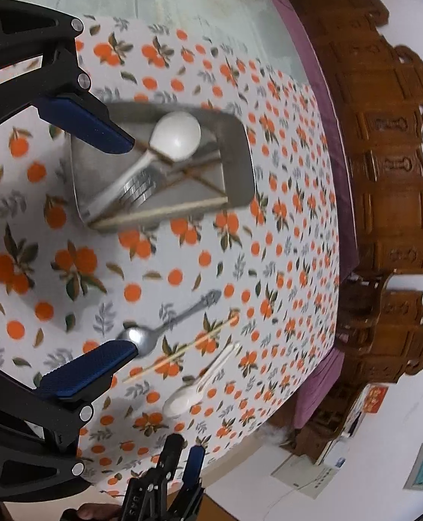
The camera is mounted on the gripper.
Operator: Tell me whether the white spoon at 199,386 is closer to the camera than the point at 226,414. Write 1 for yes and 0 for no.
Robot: 1
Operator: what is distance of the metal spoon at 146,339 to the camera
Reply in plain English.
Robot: The range from the camera to the metal spoon at 146,339 is 10.1in.
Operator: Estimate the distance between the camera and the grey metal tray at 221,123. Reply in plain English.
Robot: The image puts the grey metal tray at 221,123 at a depth of 10.3in.
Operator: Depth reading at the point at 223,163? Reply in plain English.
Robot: The camera is separated from the point at 223,163 by 11.8in.
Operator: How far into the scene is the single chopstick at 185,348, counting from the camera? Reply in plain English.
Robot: Relative to the camera, the single chopstick at 185,348 sits at a depth of 11.7in.
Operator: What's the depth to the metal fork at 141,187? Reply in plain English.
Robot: From the look of it, the metal fork at 141,187 is 8.8in from the camera.
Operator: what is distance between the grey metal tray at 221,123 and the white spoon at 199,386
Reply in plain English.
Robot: The estimated distance from the white spoon at 199,386 to the grey metal tray at 221,123 is 14.2in.
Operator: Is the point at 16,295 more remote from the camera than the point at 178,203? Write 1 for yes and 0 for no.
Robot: 0
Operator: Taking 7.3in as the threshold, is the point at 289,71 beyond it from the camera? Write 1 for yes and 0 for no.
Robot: 1
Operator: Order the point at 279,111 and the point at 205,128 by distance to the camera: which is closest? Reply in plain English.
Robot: Comparing the point at 279,111 and the point at 205,128, the smaller distance from the camera belongs to the point at 205,128.
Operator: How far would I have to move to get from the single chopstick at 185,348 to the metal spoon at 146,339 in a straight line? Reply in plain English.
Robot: The estimated distance from the metal spoon at 146,339 to the single chopstick at 185,348 is 2.5in.
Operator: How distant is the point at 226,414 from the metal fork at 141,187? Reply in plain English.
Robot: The vector from the metal fork at 141,187 to the point at 226,414 has a length of 16.5in.
